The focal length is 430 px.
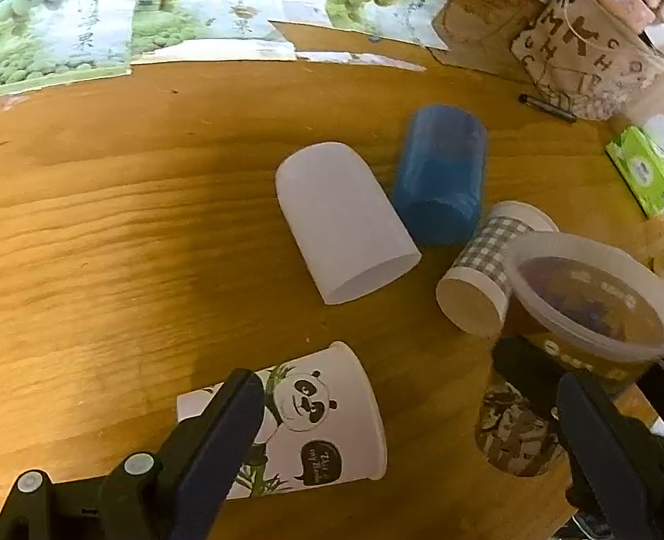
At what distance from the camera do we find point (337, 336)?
0.26 meters

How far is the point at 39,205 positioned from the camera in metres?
0.23

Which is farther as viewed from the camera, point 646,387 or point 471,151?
point 471,151

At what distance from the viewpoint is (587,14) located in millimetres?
408

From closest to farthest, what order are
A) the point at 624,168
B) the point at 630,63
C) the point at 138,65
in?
1. the point at 138,65
2. the point at 630,63
3. the point at 624,168

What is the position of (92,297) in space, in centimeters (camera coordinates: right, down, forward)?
(-13.9, 1.6, 21.8)

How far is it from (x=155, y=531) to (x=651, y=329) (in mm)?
179

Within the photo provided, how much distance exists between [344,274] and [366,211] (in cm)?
4.1

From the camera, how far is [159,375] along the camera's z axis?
215mm

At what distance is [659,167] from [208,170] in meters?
0.56

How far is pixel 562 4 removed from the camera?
0.44 meters

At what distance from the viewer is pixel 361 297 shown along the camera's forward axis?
27.9cm

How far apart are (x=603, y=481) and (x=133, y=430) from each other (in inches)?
8.27

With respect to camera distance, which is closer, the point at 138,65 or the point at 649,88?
the point at 138,65

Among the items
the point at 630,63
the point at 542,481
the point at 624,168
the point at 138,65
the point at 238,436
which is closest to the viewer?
the point at 238,436

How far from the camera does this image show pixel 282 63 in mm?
353

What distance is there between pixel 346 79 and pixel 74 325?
12.11 inches

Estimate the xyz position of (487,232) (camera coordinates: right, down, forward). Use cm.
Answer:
(10.7, -2.6, 28.3)

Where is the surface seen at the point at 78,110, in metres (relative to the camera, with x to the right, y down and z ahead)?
(-0.193, -0.113, 0.262)

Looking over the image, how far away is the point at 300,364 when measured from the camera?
0.19 metres

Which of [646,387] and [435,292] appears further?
[435,292]

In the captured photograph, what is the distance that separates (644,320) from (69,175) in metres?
0.33

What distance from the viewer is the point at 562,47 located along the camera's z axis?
0.46 m
